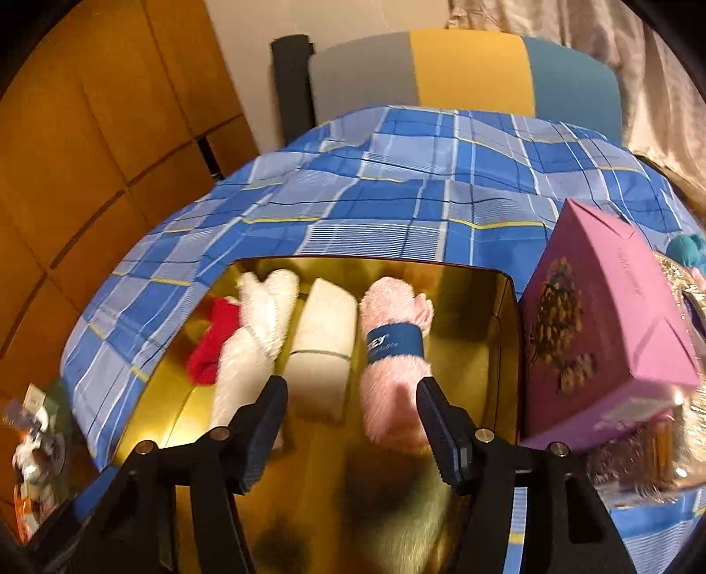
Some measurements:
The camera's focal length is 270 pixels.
Query: Which of the point at <251, 379> or the point at <141, 234> is the shorter distance from the camera?
Result: It's the point at <251, 379>.
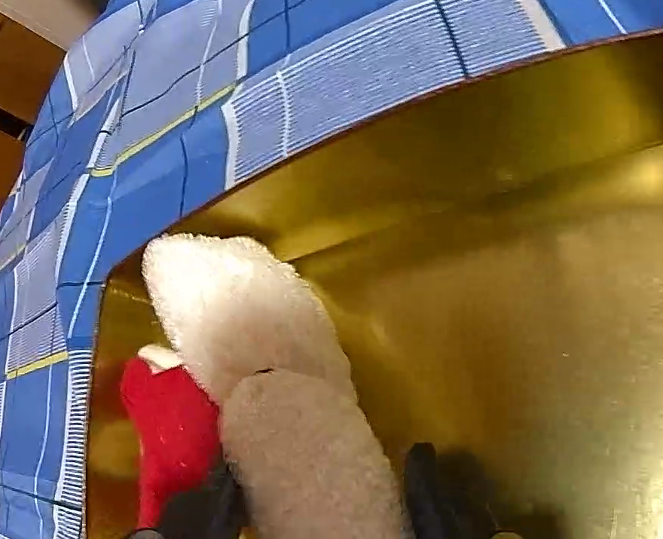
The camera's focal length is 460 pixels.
Query: Which of the point at <647, 235> or the point at <333, 201> is the shorter distance from the camera?
Result: It's the point at <647, 235>.
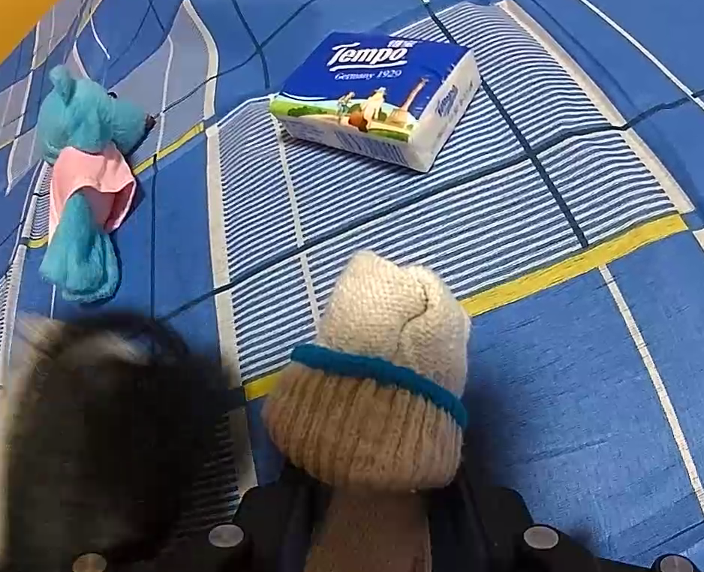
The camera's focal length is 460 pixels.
Query: Which of the point at <297, 102> or the point at <579, 477> is the shorter distance from the camera?
Result: It's the point at <579, 477>.
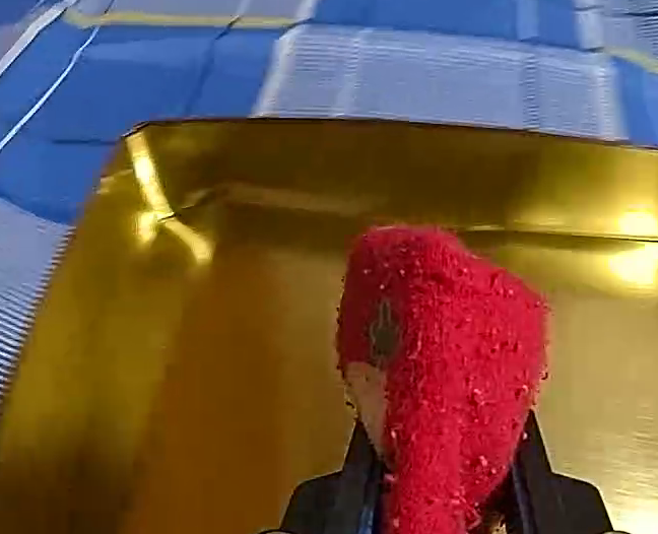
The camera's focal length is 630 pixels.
Query: Which of the point at <402, 376> or the point at <580, 437> is the shorter distance from the camera?
Result: It's the point at <402, 376>.
